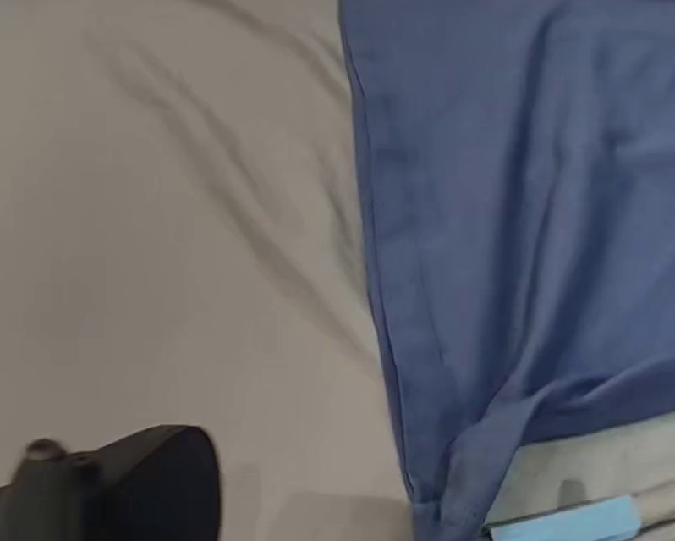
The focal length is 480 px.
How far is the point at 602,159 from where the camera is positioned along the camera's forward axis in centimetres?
23.9

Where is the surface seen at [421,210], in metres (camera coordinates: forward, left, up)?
(0.237, -0.042, 0.030)

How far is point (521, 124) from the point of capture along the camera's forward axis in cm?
26.6

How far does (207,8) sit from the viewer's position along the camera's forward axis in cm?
44.7

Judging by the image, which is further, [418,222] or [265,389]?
[418,222]

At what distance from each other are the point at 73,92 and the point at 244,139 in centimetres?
20.0

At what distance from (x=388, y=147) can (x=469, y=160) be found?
4.7cm

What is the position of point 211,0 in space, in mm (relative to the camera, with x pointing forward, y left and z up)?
(463, 151, 281)

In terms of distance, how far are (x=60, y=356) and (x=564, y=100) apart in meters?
0.327

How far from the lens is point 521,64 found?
306 mm

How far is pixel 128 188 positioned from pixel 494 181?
0.212 meters

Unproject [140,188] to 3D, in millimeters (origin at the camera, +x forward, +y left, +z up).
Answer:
(275, 119, 45)

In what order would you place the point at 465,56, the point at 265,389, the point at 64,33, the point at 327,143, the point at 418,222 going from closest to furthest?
the point at 265,389 < the point at 418,222 < the point at 327,143 < the point at 465,56 < the point at 64,33

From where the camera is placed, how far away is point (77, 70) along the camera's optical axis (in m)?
0.391

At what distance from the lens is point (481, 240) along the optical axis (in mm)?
218

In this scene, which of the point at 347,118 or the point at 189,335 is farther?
the point at 347,118

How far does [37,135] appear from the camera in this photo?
33.0 centimetres

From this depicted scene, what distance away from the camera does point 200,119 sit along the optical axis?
31.0 cm

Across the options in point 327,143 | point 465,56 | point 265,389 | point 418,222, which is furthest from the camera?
point 465,56

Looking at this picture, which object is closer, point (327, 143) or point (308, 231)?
point (308, 231)

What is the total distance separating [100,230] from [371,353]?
168 mm

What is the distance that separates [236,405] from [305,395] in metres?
0.029

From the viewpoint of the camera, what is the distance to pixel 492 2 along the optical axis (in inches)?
15.05
